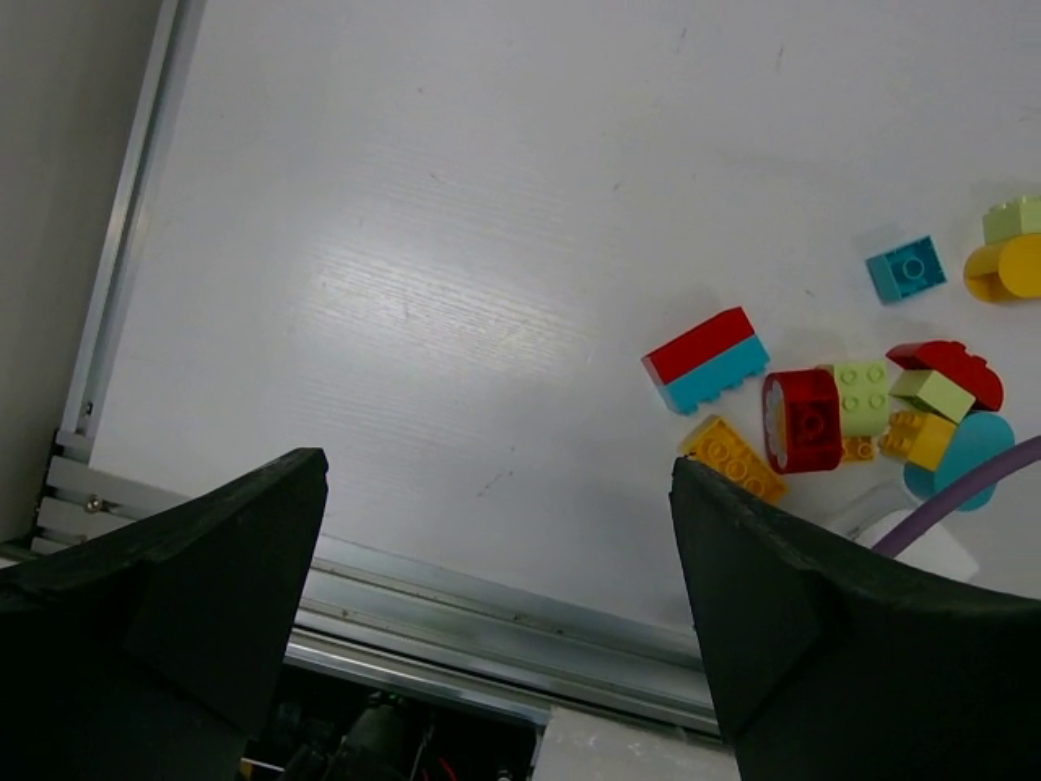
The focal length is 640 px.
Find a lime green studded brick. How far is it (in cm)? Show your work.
Position in the image: (927, 391)
Edge pixels: (925, 410), (943, 375)
Size in the image = √((943 - 925)² + (410 - 375)²) = 39 px
True size ≈ 2.3 cm
Distance from the camera = focal length · true size / size in the image = 640 · 2.3 / 39 = 37.7 cm
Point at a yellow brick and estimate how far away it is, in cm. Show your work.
Position in the image: (916, 438)
Edge pixels: (907, 461), (925, 414)
Size in the image = √((925 - 907)² + (461 - 414)²) = 50 px
True size ≈ 3.1 cm
Distance from the camera = focal length · true size / size in the image = 640 · 3.1 / 50 = 39.7 cm
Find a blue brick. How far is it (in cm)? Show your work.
Position in the image: (908, 269)
Edge pixels: (898, 249), (914, 293)
Size in the image = √((914 - 898)² + (293 - 249)²) = 47 px
True size ≈ 3.0 cm
Distance from the camera = focal length · true size / size in the image = 640 · 3.0 / 47 = 40.9 cm
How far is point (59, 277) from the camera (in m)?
0.43
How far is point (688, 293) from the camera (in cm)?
41.4
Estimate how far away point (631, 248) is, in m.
0.41
